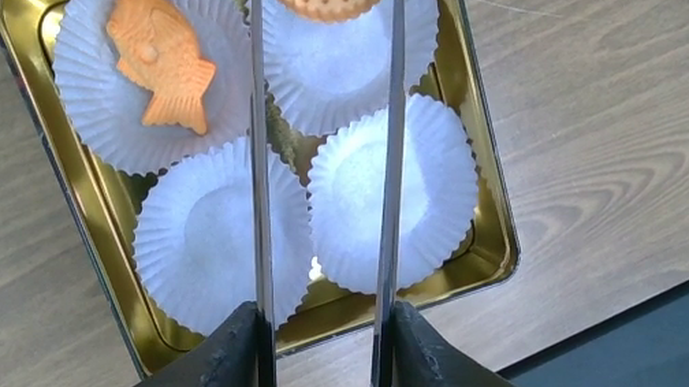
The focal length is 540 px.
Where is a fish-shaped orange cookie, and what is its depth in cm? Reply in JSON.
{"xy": [153, 36], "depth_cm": 22.1}
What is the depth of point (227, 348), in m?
0.108
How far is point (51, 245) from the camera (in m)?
0.253
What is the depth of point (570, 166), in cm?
28.6
